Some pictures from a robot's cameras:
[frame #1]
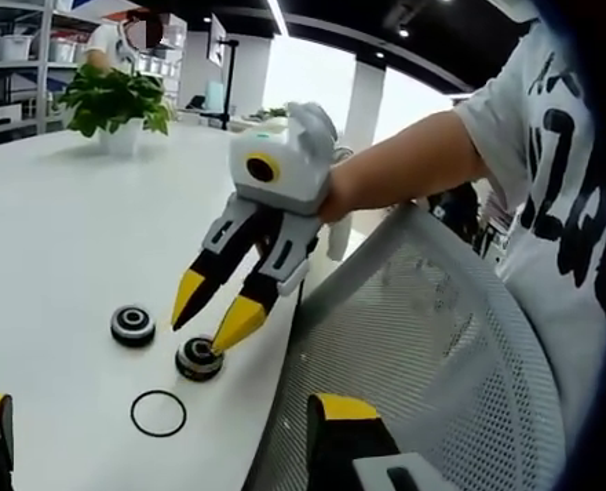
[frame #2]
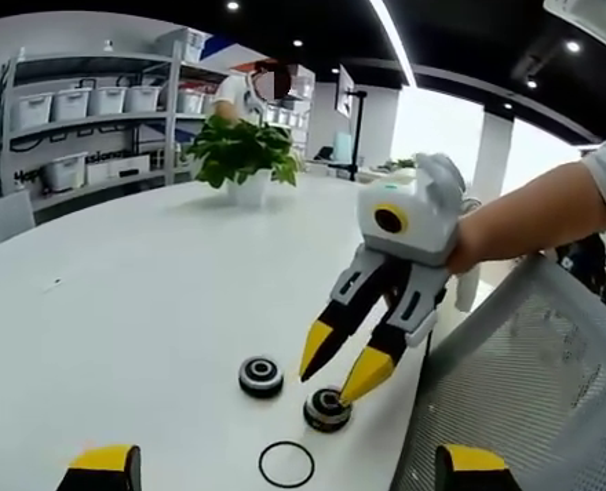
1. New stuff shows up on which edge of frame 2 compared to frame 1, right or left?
left
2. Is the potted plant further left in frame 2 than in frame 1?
no
